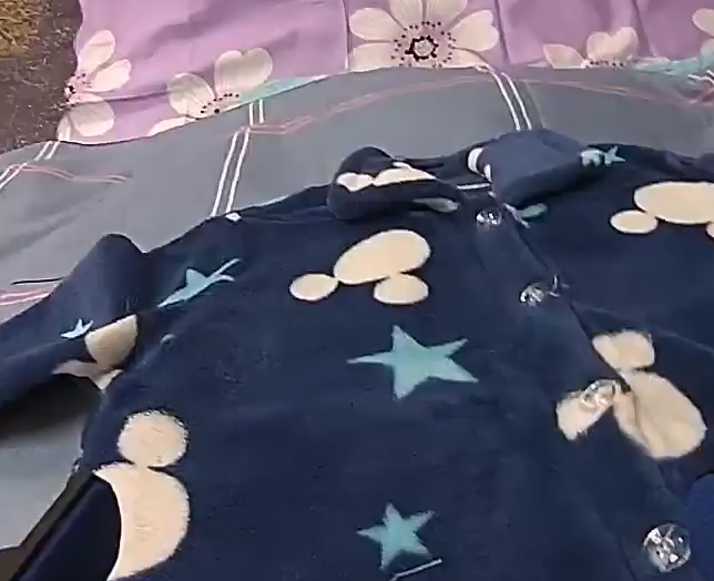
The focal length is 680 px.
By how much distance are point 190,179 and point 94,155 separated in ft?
0.718

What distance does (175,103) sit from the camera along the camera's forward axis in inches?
40.71

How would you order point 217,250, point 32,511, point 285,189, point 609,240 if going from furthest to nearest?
point 285,189 > point 217,250 > point 609,240 > point 32,511

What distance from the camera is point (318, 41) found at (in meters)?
1.048

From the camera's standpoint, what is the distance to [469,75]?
2.548 feet

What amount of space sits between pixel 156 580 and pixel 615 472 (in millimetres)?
172

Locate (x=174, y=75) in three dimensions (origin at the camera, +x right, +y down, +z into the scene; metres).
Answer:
(-0.300, -0.346, 1.049)

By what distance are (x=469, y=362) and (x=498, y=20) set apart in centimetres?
88.1

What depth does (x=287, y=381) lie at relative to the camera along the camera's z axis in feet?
1.024

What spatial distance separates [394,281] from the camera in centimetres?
37.7

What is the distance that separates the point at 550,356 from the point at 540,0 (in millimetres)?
915

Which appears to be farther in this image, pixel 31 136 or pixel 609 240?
pixel 31 136

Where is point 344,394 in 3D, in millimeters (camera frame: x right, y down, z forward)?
(-6, 45, 297)

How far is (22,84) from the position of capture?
3.508 ft

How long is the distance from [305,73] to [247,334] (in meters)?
0.786

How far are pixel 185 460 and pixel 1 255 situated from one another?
1.508ft

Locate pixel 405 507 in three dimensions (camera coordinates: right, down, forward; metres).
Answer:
(0.017, 0.079, 0.241)

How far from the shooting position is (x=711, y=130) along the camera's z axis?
71.7 cm

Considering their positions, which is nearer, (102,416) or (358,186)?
(102,416)

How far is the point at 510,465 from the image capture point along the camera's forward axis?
250 millimetres

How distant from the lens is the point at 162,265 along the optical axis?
1.481 feet

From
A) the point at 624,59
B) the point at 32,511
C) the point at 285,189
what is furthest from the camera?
the point at 624,59

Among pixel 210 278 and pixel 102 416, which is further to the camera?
pixel 210 278
